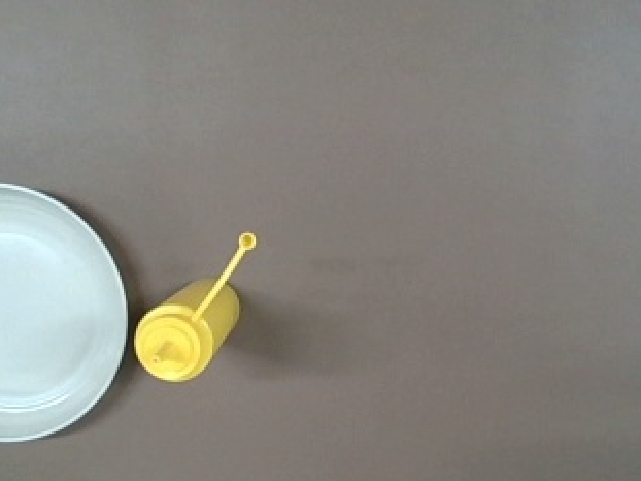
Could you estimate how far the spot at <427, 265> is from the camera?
about 0.606 meters

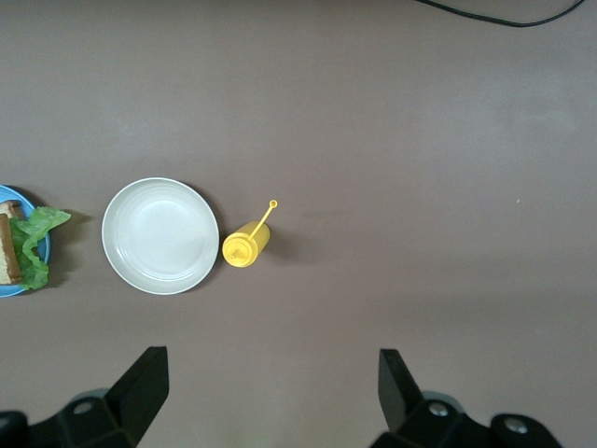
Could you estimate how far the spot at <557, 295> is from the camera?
about 0.611 meters

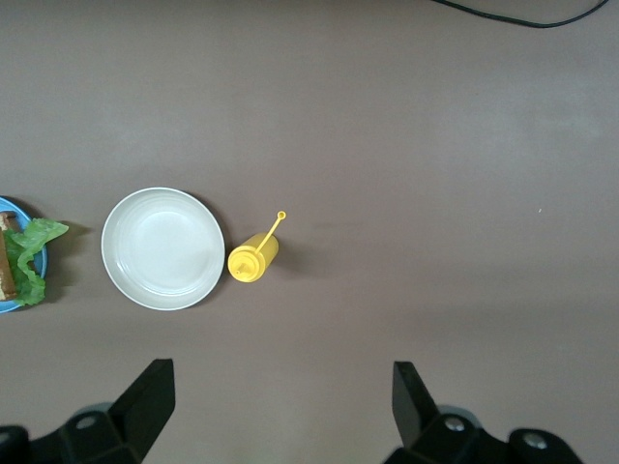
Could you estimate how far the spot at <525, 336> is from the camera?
about 0.611 meters

